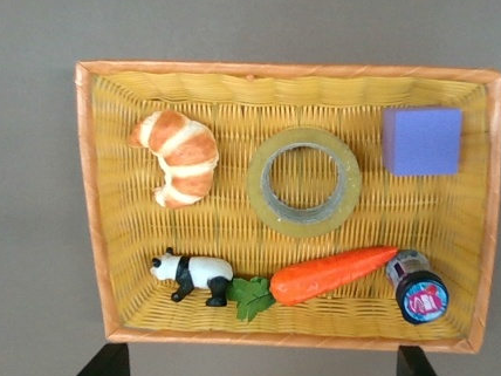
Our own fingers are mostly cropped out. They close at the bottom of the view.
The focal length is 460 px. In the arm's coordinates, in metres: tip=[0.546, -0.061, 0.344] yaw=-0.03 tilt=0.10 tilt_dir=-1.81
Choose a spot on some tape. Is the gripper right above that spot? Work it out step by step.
Tape: at (313, 221)
Going straight down, the gripper lands at: (288, 199)
Error right in the image ≈ 0.025 m
Error up in the image ≈ -0.014 m
Image right, in the arm's axes = (cos(yaw), sin(yaw)) = (cos(-0.03), sin(-0.03)) = (1.000, -0.030)
Image up, in the arm's axes = (-sin(yaw), cos(yaw)) = (0.030, 1.000)
Move = error right × image right + error up × image up = 0.025 × (1.000, -0.030) + (-0.014) × (0.030, 1.000) = (0.025, -0.015) m
Target = tip + move = (0.546, -0.061) + (0.025, -0.015) = (0.571, -0.076) m
Distance to move = √(0.025² + (-0.015)²) = 0.029 m
Lined up (within 0.02 m)? 0.029 ≥ 0.02, so no
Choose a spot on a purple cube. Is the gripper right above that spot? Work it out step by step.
Purple cube: at (419, 136)
Going straight down, the gripper lands at: (288, 199)
Error right in the image ≈ 0.124 m
Error up in the image ≈ 0.070 m
Image right, in the arm's axes = (cos(yaw), sin(yaw)) = (cos(-0.03), sin(-0.03)) = (1.000, -0.030)
Image up, in the arm's axes = (-sin(yaw), cos(yaw)) = (0.030, 1.000)
Move = error right × image right + error up × image up = 0.124 × (1.000, -0.030) + 0.070 × (0.030, 1.000) = (0.126, 0.066) m
Target = tip + move = (0.546, -0.061) + (0.126, 0.066) = (0.672, 0.005) m
Distance to move = √(0.126² + 0.066²) = 0.142 m
Lined up (within 0.02 m)? 0.142 ≥ 0.02, so no
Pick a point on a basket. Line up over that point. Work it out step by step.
Basket: at (440, 216)
Going straight down, the gripper lands at: (288, 199)
Error right in the image ≈ 0.166 m
Error up in the image ≈ -0.020 m
Image right, in the arm's axes = (cos(yaw), sin(yaw)) = (cos(-0.03), sin(-0.03)) = (1.000, -0.030)
Image up, in the arm's axes = (-sin(yaw), cos(yaw)) = (0.030, 1.000)
Move = error right × image right + error up × image up = 0.166 × (1.000, -0.030) + (-0.020) × (0.030, 1.000) = (0.165, -0.025) m
Target = tip + move = (0.546, -0.061) + (0.165, -0.025) = (0.711, -0.086) m
Distance to move = √(0.165² + (-0.025)²) = 0.167 m
Lined up already (within 0.02 m)? 0.167 ≥ 0.02, so no
